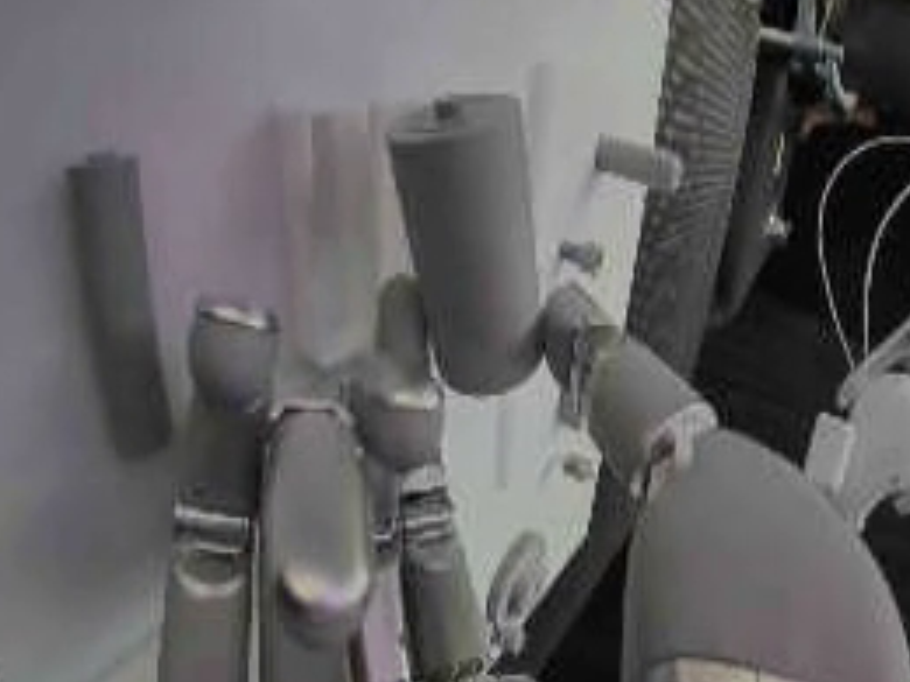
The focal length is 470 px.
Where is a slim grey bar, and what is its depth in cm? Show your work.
Pixel: (117, 299)
Edges: (98, 154), (138, 460)
Size in pixels = √((138 - 98)² + (460 - 154)²) = 309 px
Real size ≈ 5.8 cm
Distance from the camera = focal length · real size / size in pixels = 470 · 5.8 / 309 = 8.8 cm
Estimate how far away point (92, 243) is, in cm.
7.5
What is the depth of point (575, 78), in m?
0.200
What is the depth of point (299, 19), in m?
0.095
